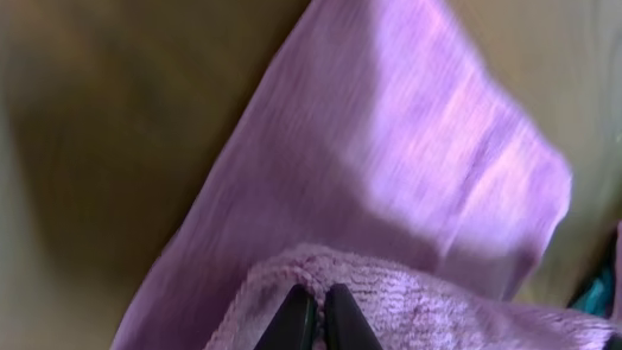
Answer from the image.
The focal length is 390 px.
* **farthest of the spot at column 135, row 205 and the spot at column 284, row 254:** The spot at column 284, row 254.
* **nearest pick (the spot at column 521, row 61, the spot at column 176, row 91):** The spot at column 176, row 91.
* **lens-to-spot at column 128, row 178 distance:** 11.6 cm.
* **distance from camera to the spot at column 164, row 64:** 11.3 cm.
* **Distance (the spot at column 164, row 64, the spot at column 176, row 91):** 0.9 cm.
